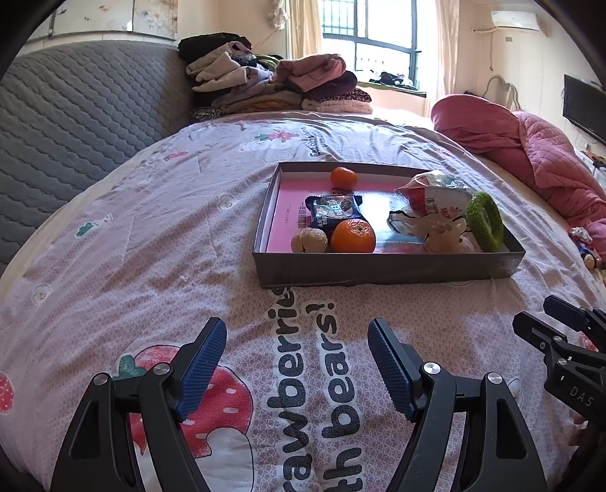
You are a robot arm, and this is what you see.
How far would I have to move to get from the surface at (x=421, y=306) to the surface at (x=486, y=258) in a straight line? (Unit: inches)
Looks like 3.6 in.
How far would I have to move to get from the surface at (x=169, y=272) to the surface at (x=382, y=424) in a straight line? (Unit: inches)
Looks like 8.7 in.
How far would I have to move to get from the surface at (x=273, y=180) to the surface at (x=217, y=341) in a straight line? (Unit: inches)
Looks like 9.6 in.
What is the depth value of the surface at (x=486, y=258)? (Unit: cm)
Looks like 17.5 cm.
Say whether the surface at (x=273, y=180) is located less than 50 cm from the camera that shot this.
yep
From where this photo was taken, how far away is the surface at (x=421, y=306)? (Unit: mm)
It's 170 mm away.
